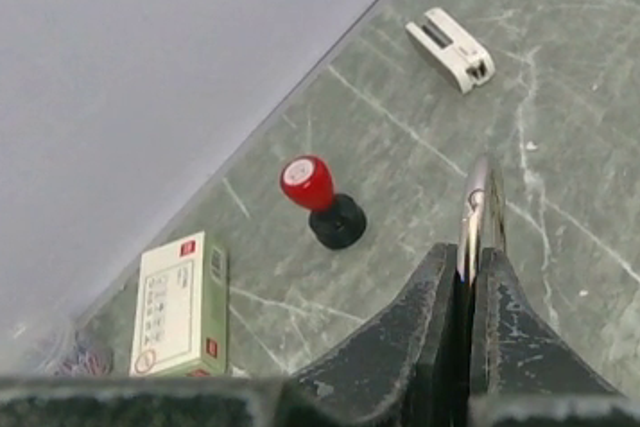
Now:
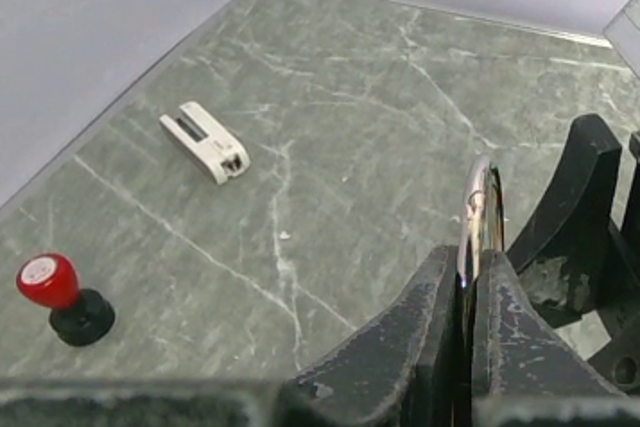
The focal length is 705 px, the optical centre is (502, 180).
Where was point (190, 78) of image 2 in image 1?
out of view
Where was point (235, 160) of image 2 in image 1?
[480, 67]
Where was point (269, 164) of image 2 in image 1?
[514, 71]
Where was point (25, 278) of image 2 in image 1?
[287, 179]
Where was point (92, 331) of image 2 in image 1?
[346, 235]
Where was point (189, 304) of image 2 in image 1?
[436, 213]
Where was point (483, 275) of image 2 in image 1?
on the gripper
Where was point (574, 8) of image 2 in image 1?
out of view
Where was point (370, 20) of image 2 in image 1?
out of view
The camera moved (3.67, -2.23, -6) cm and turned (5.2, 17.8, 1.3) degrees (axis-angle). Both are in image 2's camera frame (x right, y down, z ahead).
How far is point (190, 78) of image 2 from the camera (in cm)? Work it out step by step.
Match in image 1: out of view, so can't triangulate
Depth by eye: about 74.8 cm
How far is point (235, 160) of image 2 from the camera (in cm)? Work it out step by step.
Match in image 1: (480, 67)
Lens distortion: small
With the camera's turn undone = (480, 67) rotated by (-5.2, -17.8, -1.3) degrees = (250, 131)
Parallax in y = 131 - 160 = -29 px
Pixels from centre = 131 - 180 = -49 px
Depth = (focal length * move down - pixels from centre * move ahead) / parallax = (705 * (-2.23) - (-49) * (-6)) / (-29) = (-1572.15 - 294) / (-29) = -1866.15 / (-29) = 64.4 cm
